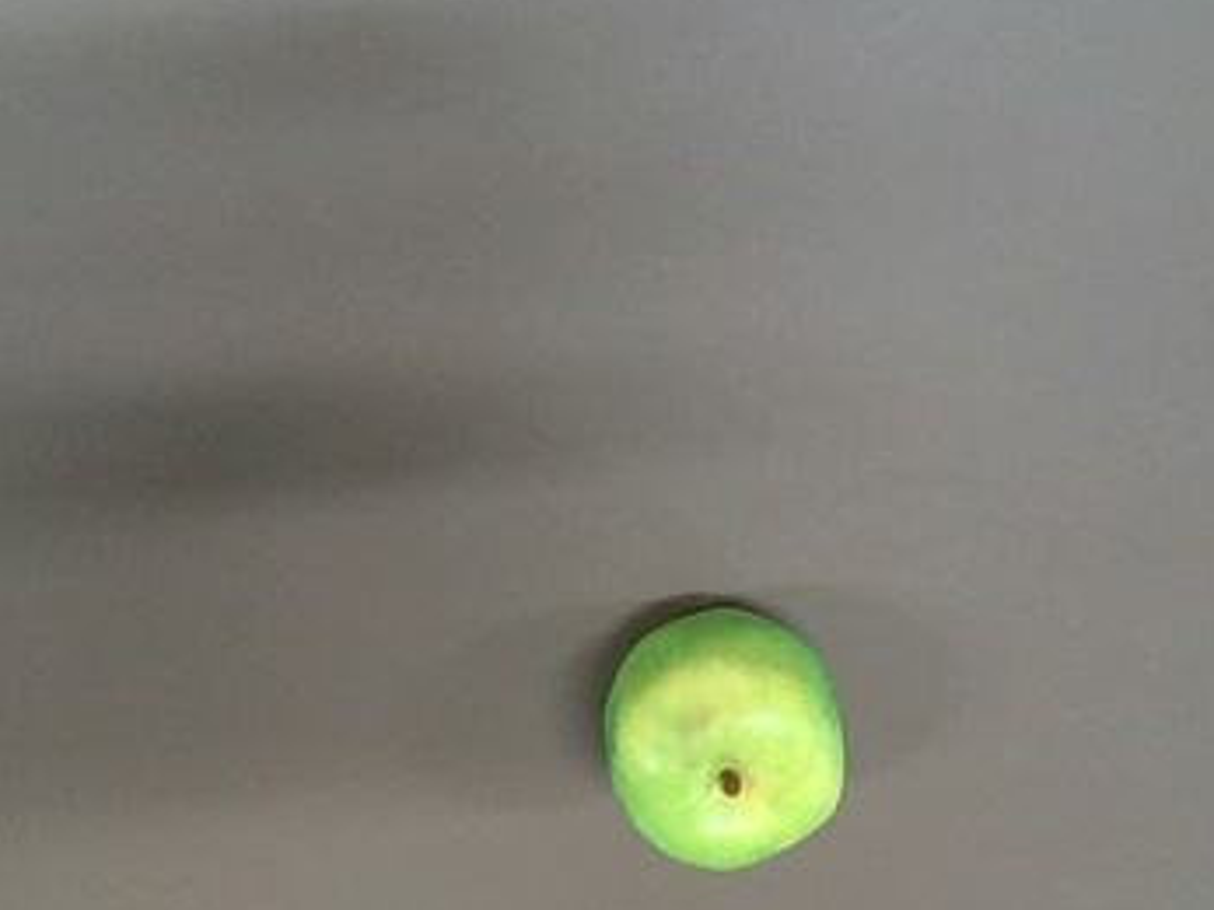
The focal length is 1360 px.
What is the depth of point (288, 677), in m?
0.478
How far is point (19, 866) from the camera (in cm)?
50.9
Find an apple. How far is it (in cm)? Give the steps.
Position in the image: (722, 726)
Endpoints: (683, 619), (763, 858)
Size in the image = sqrt((763 - 683)^2 + (858 - 619)^2) = 252 px
True size ≈ 8.0 cm
Depth = focal length * true size / size in the image = 1360 * 8.0 / 252 = 43.2 cm
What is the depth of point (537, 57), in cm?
39.1
